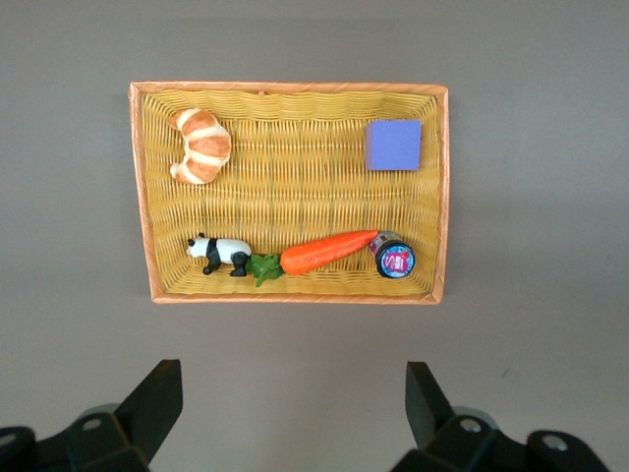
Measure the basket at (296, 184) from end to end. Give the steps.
Physical size ≈ 39.7 cm
Opposite edges: (137, 191), (448, 193)
Apparent size = √((448 - 137)² + (193 - 191)²) = 311 px
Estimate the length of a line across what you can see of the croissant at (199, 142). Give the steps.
Physical size ≈ 9.5 cm
Opposite edges: (199, 109), (201, 183)
Apparent size = √((201 - 199)² + (183 - 109)²) = 74 px
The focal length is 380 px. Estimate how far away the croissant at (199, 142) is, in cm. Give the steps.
Depth = focal length · physical size / apparent size = 380 · 9.5 / 74 = 48.8 cm
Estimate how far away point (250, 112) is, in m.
0.514
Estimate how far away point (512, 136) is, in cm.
54.1
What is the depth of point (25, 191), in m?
0.544
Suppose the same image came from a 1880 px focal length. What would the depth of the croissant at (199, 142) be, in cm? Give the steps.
Depth = focal length · physical size / apparent size = 1880 · 9.5 / 74 = 241.4 cm
